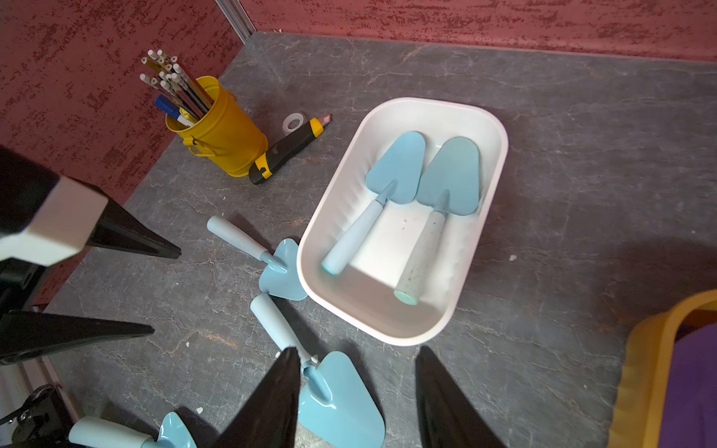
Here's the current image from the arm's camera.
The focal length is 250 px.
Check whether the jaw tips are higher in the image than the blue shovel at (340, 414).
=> Yes.
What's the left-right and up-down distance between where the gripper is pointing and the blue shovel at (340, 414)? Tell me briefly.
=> Move the gripper 15 millimetres left and 179 millimetres down.
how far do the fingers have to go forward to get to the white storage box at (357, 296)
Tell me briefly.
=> Around 168 millimetres forward.
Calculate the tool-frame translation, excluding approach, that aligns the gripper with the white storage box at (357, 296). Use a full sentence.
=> It's 2 millimetres right and 123 millimetres down in the gripper's frame.
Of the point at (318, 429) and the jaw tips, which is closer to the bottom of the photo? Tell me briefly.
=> The point at (318, 429) is closer to the bottom edge than the jaw tips.
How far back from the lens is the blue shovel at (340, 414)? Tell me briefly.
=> 244 millimetres, roughly.
